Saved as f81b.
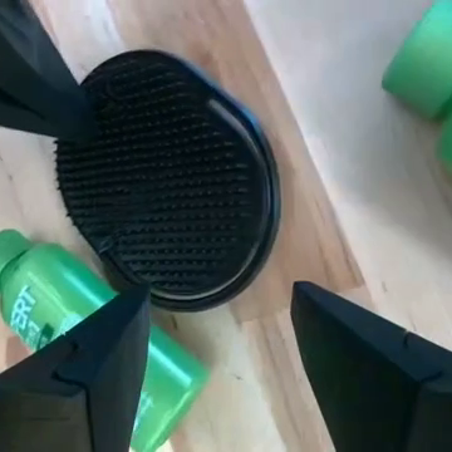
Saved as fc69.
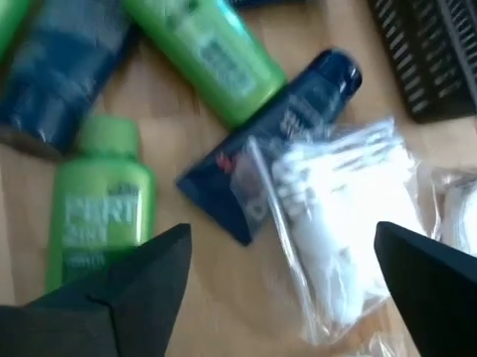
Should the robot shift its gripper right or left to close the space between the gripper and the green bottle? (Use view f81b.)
left
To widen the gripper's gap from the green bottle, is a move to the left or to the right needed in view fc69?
right
